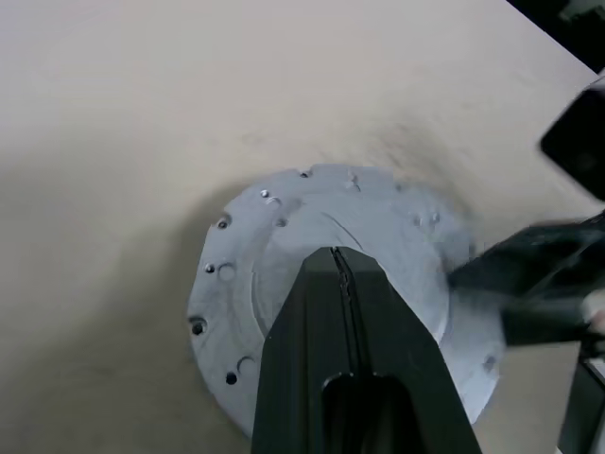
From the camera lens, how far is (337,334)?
0.06 metres

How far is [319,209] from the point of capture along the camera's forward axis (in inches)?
4.88

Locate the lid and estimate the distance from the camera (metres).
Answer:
(285,218), 0.121 metres

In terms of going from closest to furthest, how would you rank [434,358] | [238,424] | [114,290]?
[434,358]
[238,424]
[114,290]

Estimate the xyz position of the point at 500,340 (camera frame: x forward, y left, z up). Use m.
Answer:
(0.123, -0.066, -0.037)

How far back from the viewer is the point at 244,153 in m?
0.18

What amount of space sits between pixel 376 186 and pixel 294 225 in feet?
0.12

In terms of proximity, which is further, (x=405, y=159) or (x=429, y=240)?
(x=405, y=159)

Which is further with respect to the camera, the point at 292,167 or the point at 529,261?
the point at 292,167

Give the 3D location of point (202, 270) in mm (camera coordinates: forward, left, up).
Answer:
(112, 30, -13)

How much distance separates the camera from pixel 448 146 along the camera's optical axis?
0.25m

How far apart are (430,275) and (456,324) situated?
0.058 ft

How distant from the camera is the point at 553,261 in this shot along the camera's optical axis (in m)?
0.12

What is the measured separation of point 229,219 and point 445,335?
3.09 inches

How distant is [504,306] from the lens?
0.413ft

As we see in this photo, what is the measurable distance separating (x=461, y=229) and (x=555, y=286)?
3.4 cm

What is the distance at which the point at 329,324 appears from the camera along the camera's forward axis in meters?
0.06

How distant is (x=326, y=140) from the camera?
208 millimetres
